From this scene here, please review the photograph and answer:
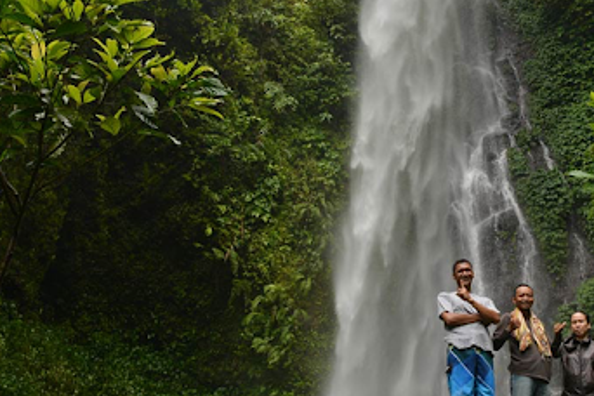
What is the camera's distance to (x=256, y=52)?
11.7 m

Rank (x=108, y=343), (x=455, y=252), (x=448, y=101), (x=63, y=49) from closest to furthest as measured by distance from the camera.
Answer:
(x=63, y=49) → (x=108, y=343) → (x=455, y=252) → (x=448, y=101)

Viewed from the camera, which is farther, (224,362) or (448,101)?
(448,101)

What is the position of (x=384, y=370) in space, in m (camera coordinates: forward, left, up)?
(10.47, -1.51, -2.95)

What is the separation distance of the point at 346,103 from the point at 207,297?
5.12m

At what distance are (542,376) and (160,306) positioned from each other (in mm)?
6508

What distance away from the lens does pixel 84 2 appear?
2.38 metres

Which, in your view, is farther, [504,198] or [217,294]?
[504,198]

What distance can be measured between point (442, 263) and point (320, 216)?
2631 millimetres

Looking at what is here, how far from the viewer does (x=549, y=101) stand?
13.4 meters

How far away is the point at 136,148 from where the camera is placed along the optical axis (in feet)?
33.2

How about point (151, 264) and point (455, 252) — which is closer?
point (151, 264)

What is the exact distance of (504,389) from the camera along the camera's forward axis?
10.4m

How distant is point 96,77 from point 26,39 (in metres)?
0.26

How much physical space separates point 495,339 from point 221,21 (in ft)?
26.2

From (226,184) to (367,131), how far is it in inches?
151

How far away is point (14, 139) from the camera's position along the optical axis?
2543 millimetres

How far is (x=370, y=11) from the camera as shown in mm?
14549

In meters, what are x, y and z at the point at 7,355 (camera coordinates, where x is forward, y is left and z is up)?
(7.78, 3.29, -1.83)

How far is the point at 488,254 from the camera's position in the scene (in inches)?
457

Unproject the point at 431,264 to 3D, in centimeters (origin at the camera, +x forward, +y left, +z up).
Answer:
(1162, -257, -127)

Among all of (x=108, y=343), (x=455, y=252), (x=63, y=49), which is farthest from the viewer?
(x=455, y=252)

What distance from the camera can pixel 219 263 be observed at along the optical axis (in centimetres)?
990
